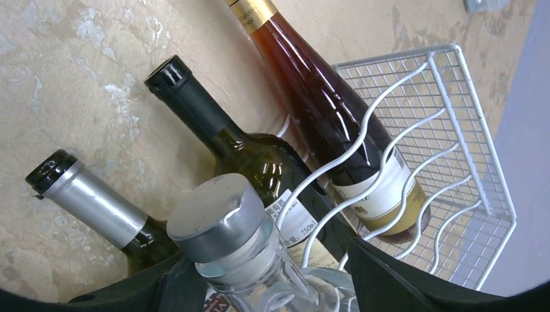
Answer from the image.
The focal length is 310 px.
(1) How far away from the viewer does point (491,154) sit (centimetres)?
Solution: About 24.9 cm.
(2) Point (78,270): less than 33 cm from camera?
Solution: yes
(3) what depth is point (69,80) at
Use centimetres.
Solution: Its depth is about 22.5 cm.
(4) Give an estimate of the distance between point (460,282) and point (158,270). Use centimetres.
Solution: My estimate is 61.3 cm.
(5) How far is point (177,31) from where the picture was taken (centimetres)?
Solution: Looks like 25.7 cm.
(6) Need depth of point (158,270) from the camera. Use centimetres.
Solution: Point (158,270) sits about 9.5 cm away.
